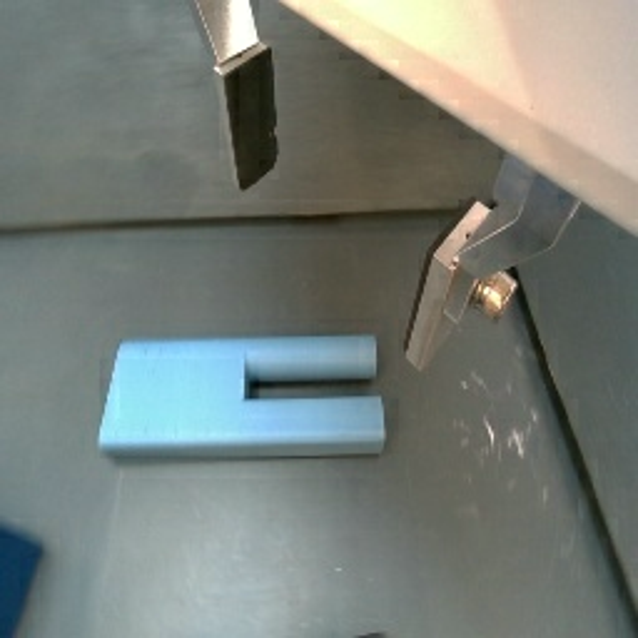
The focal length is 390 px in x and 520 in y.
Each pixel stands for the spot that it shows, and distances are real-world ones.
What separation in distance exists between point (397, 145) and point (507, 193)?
0.664ft

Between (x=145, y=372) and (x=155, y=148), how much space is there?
13.1 centimetres

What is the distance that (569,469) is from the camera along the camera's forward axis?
0.696 ft

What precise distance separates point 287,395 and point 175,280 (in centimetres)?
10.5

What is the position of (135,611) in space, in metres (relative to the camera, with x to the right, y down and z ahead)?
(-0.084, 0.105, 0.184)

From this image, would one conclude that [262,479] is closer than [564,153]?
No

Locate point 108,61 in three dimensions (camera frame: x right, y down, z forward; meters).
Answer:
(-0.141, -0.134, 0.266)

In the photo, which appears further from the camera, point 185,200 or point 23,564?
point 185,200

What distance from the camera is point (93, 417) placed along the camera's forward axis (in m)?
0.227

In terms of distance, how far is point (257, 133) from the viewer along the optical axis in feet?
0.480

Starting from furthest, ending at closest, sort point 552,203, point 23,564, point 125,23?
1. point 125,23
2. point 23,564
3. point 552,203

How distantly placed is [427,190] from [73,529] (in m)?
0.274

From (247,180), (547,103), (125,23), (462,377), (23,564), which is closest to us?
(547,103)

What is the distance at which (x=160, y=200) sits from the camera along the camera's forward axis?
0.935 ft

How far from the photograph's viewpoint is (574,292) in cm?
23.2

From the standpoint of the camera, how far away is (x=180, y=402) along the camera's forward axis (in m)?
0.210

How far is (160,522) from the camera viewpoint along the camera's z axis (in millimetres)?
201

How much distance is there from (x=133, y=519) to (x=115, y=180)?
181 millimetres

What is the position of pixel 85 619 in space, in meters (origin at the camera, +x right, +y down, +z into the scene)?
(-0.107, 0.107, 0.182)

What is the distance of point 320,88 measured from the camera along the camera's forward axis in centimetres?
27.2

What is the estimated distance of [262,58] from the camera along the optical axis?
0.130 m

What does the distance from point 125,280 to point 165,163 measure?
0.069m

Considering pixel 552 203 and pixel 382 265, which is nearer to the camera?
pixel 552 203
